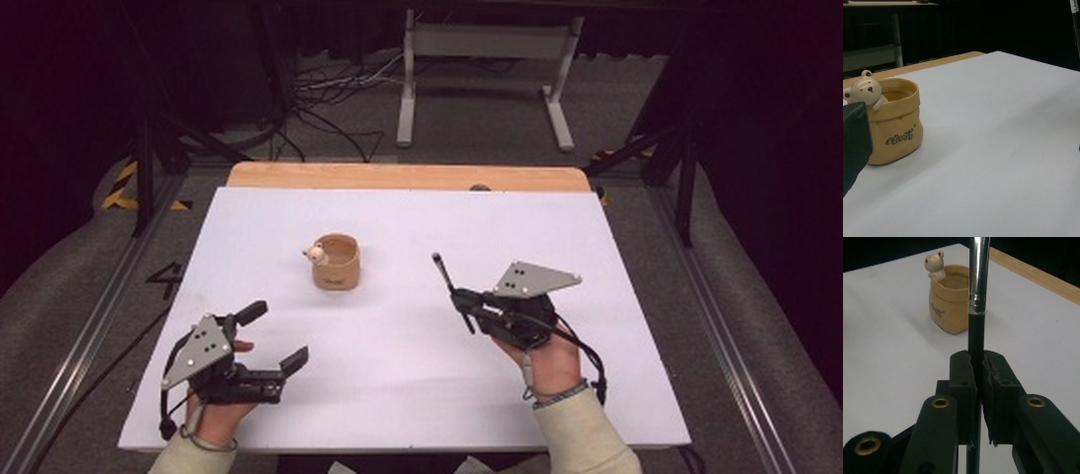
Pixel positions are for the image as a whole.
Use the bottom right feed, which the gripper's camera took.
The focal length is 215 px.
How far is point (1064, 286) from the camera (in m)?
0.482
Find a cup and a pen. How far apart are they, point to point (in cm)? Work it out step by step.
Cup: at (954, 298), depth: about 28.8 cm
Pen: at (977, 285), depth: about 7.5 cm
Gap across the image: about 5.3 cm
Depth gap = 28.8 - 7.5 = 21.3 cm
Total distance = sqrt(gap across the image^2 + depth gap^2) = sqrt(5.3^2 + 21.3^2) = 21.9 cm
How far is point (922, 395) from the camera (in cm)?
25.7
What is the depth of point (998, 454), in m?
0.213
